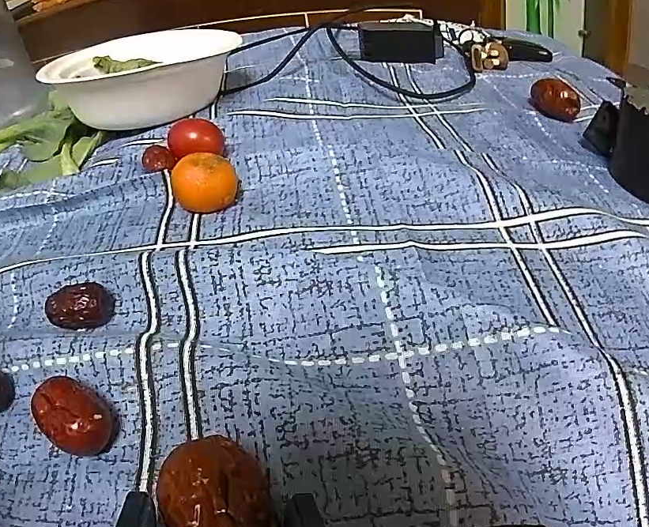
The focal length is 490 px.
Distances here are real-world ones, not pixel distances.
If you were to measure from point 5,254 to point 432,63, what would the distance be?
372 mm

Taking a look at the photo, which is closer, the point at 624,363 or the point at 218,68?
the point at 624,363

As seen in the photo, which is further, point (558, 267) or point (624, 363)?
point (558, 267)

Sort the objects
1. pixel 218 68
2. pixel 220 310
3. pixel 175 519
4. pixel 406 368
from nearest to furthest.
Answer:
pixel 175 519 < pixel 406 368 < pixel 220 310 < pixel 218 68

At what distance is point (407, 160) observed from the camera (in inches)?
9.86

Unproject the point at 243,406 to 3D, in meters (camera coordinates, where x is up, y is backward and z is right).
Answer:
(-0.044, -0.143, -0.024)

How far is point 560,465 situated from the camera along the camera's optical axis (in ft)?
0.40

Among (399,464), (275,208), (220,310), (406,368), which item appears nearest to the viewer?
(399,464)

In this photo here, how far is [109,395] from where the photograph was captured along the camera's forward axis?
14.8cm

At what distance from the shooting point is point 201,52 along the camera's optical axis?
0.36 metres

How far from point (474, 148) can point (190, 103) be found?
0.19 metres

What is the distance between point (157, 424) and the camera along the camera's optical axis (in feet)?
0.46

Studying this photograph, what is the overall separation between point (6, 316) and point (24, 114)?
0.28 m

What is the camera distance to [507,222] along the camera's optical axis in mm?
215

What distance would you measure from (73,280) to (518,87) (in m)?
0.37

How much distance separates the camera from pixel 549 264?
0.20 m

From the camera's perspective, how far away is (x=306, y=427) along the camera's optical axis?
0.14 meters

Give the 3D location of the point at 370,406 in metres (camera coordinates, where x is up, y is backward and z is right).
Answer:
(-0.042, -0.142, 0.015)

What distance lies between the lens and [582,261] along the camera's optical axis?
7.67 inches

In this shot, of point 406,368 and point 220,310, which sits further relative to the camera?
point 220,310

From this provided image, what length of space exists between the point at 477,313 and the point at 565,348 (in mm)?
32

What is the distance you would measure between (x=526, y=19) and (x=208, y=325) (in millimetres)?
1014

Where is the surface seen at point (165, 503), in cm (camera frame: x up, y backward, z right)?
(-5.7, -10.1, -3.7)
